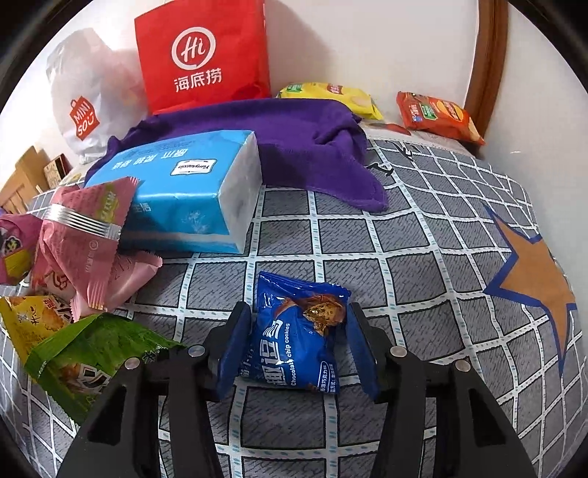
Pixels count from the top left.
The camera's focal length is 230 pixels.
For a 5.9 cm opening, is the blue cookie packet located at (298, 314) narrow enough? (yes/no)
Yes
